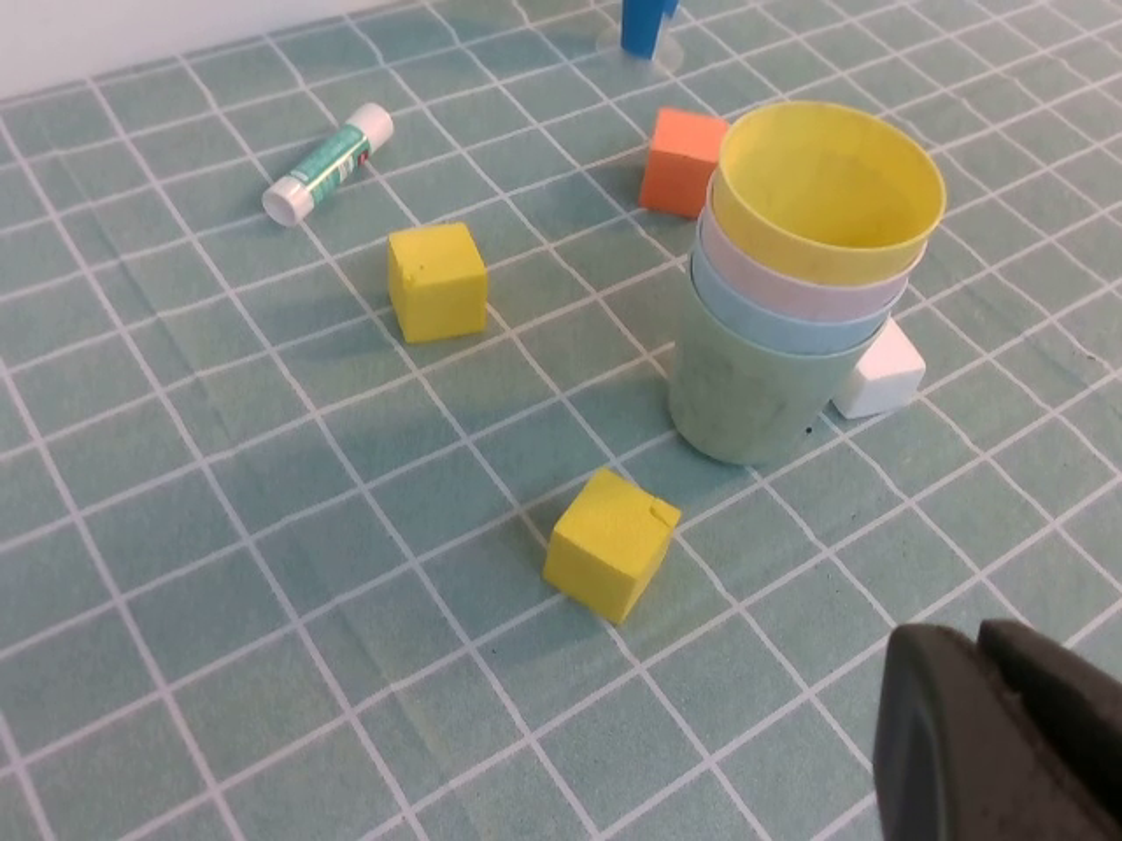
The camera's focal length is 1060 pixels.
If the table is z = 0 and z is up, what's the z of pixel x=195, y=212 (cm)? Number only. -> 0.0
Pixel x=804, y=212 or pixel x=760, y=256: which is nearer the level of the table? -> pixel x=804, y=212
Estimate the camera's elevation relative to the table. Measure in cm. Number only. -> 35.2
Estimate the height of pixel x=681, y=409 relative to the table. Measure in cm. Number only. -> 1.8
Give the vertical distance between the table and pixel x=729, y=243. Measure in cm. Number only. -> 11.9
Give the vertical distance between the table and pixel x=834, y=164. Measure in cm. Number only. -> 12.2
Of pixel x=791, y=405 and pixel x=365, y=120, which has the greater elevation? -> pixel x=791, y=405
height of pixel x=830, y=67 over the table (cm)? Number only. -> 0.0
